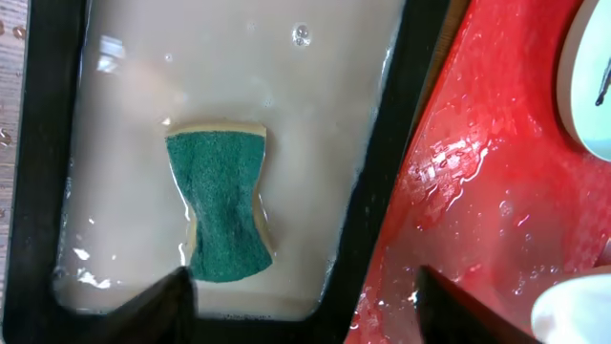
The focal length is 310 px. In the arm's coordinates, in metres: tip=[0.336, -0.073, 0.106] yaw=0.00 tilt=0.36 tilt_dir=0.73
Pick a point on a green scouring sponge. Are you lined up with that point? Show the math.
Green scouring sponge: at (221, 204)
Where the gripper would land: (258, 187)
Error right in the picture ~ -0.023 m
Error up in the picture ~ -0.003 m
Picture right, in the arm's axes = (cos(yaw), sin(yaw)) = (cos(0.00), sin(0.00)) = (1.000, 0.000)
Picture up, in the arm's axes = (-sin(yaw), cos(yaw)) = (0.000, 1.000)
Move = error right * picture right + error up * picture up = -0.023 * (1.000, 0.000) + (-0.003) * (0.000, 1.000) = (-0.023, -0.003) m
Goal = tip + move = (0.336, -0.073) + (-0.023, -0.003) = (0.313, -0.076) m
Distance to move = sqrt((-0.023)**2 + (-0.003)**2) = 0.023 m
Lined up (within 0.02 m)? 0.023 >= 0.02, so no
